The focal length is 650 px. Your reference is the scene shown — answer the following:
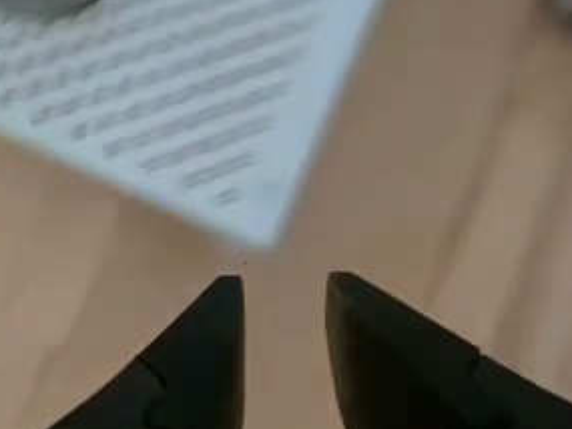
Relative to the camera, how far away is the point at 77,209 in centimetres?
37.2

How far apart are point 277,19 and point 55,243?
0.637ft

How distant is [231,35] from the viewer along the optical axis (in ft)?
0.845

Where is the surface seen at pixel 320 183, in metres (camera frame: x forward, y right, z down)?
(0.397, 0.019, -0.019)

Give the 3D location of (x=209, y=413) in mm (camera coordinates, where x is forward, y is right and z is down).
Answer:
(63, -8, 19)

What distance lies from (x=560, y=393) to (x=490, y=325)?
58 mm

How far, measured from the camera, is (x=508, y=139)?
0.420 metres

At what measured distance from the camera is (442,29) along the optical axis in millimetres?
421

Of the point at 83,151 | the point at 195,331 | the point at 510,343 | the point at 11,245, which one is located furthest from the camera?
the point at 510,343

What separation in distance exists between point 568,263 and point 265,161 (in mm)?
248

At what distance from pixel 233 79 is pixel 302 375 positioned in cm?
19.7

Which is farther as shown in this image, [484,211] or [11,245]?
[484,211]

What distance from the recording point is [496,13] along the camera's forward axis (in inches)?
16.87

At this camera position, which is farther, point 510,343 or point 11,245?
point 510,343

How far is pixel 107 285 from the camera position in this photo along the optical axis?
370mm

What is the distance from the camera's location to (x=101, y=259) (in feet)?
1.217

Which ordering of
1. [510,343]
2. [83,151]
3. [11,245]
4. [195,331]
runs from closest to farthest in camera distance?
[195,331], [83,151], [11,245], [510,343]

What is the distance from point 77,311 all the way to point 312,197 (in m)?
0.153

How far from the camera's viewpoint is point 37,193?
36.9cm

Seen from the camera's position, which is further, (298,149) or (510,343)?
(510,343)

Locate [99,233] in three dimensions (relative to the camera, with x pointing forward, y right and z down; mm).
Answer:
(372, -110, 11)

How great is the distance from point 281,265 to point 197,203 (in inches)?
5.79

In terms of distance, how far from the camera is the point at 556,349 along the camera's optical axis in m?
0.410
